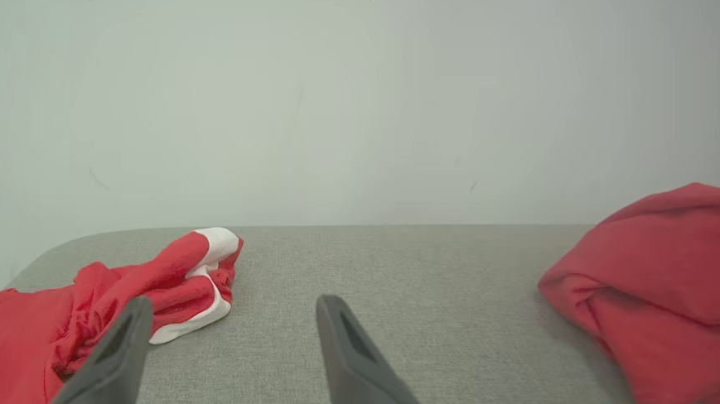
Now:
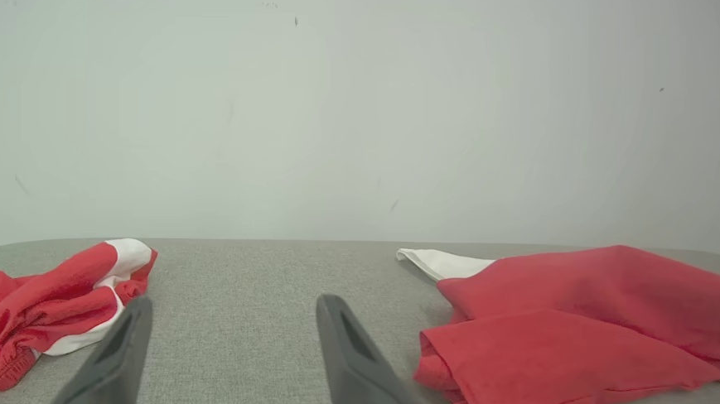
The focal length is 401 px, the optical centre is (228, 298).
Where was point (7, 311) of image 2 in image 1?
[115, 301]
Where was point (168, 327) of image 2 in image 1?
[262, 316]
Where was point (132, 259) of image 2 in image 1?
[222, 248]
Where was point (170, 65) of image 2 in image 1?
[241, 49]
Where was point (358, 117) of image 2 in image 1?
[439, 92]
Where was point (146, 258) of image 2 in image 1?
[233, 247]
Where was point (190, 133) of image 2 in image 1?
[261, 118]
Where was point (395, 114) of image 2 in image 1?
[480, 87]
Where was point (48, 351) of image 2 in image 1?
[150, 340]
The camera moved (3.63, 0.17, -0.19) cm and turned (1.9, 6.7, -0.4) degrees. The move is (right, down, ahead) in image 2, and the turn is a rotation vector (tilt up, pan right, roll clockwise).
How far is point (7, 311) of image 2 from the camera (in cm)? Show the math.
In image 1: (115, 301)
Lens distortion: small
With the camera's turn undone = (115, 301) rotated by (-1.9, -6.7, 0.4) degrees = (62, 314)
Disparity in x = 62 - 7 = 55 px
Pixels from centre = 62 - 228 = -166 px
Depth = (focal length · move right - pixels from centre · move ahead) / disparity = (401 · 3.63 - (-166) · (-0.19)) / 55 = (1455.63 - 31.54) / 55 = 1424.09 / 55 = 25.9 cm
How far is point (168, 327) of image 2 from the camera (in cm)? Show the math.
In image 1: (262, 316)
Lens distortion: small
With the camera's turn undone = (262, 316) rotated by (-1.9, -6.7, 0.4) degrees = (215, 329)
Disparity in x = 215 - 168 = 47 px
Pixels from centre = 215 - 228 = -13 px
Depth = (focal length · move right - pixels from centre · move ahead) / disparity = (401 · 3.63 - (-13) · (-0.19)) / 47 = (1455.63 - 2.47) / 47 = 1453.16 / 47 = 30.9 cm
